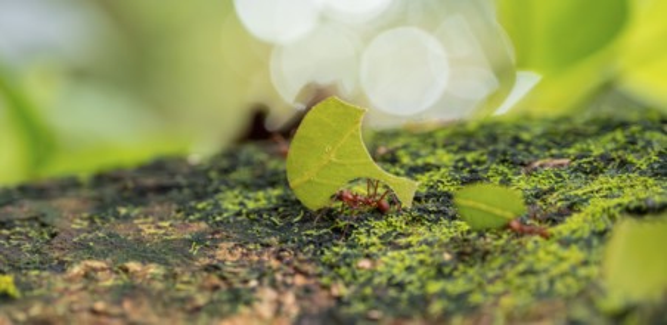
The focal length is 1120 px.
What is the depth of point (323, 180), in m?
0.146
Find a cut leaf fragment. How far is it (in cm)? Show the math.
Location: (335, 155)
Endpoints: (297, 132), (410, 203)
Size in the image = sqrt((410 - 297)**2 + (203 - 132)**2) = 133 px
Real size ~ 1.7 cm
Depth = focal length * real size / size in the image = 1120 * 1.7 / 133 = 14.3 cm
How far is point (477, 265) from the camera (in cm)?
12.7
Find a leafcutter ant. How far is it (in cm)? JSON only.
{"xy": [366, 198], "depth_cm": 15.4}
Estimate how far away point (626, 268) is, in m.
0.114
